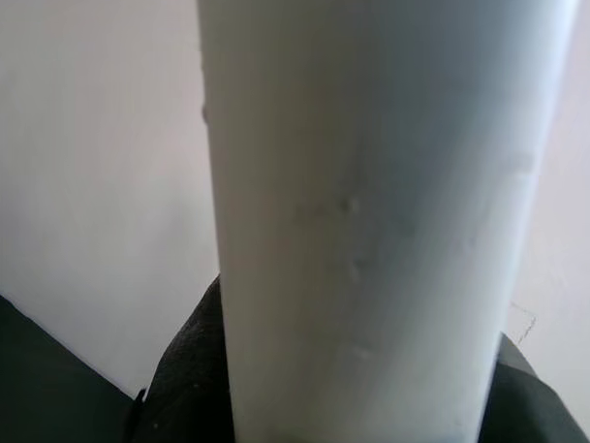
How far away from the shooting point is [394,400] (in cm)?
5.9

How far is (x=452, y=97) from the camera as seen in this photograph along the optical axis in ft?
0.149

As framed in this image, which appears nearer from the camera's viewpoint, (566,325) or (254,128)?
(254,128)

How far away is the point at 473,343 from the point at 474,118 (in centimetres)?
3.4

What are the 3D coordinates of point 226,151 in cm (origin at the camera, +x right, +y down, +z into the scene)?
(-0.9, -0.9, 5.4)

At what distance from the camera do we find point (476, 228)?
0.055 meters

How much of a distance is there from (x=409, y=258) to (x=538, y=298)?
513mm

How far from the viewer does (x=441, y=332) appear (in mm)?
57

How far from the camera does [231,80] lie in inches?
1.92

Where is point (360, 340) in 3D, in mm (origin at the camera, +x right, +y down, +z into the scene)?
(9, 17, 56)

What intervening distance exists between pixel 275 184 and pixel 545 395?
56 mm

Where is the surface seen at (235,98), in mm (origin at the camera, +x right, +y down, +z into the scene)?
(-7, -15, 50)

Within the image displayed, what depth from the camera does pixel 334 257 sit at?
0.053 metres

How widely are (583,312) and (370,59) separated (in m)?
0.552

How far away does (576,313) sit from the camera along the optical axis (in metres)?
0.470

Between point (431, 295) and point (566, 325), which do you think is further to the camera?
point (566, 325)

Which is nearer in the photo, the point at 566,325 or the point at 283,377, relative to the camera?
the point at 283,377

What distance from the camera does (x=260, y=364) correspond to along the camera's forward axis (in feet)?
0.211

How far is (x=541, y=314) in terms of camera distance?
1.558 ft

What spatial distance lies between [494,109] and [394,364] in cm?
3.7
